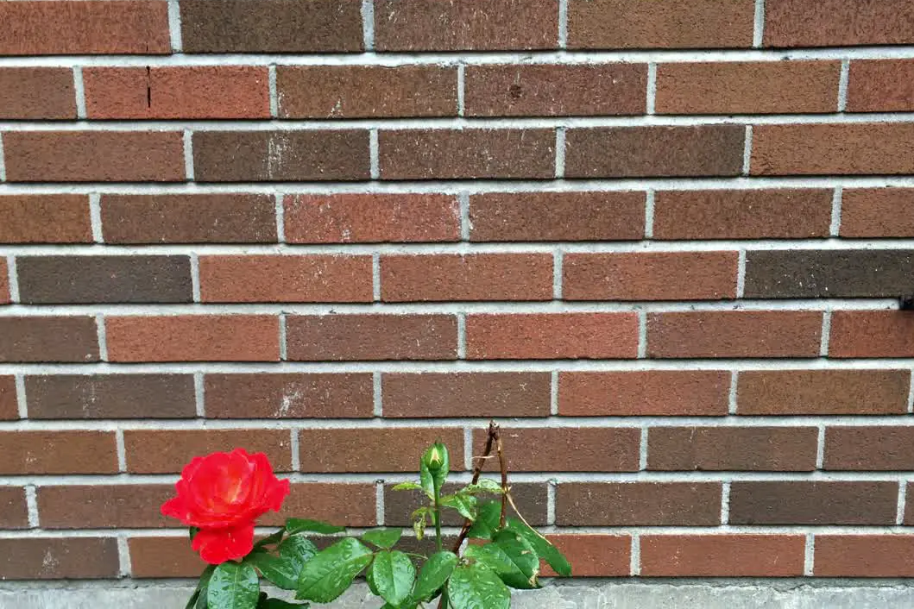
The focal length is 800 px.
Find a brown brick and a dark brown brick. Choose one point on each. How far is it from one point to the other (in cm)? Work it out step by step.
Brown brick: at (841, 149), depth ~ 86.3 cm
Dark brown brick: at (655, 150), depth ~ 86.5 cm
Difference in the image plane ~ 20.1 cm
Depth difference = 86.5 - 86.3 = 0.2 cm
Distance = sqrt(difference in the image plane**2 + depth difference**2) = sqrt(20.1**2 + 0.2**2) = 20.1 cm
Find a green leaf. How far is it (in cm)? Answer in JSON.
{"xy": [332, 570], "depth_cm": 67.9}
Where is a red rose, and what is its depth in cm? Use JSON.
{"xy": [225, 501], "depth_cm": 69.0}
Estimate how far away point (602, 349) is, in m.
0.91
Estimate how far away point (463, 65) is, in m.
0.85
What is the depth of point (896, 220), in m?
0.88
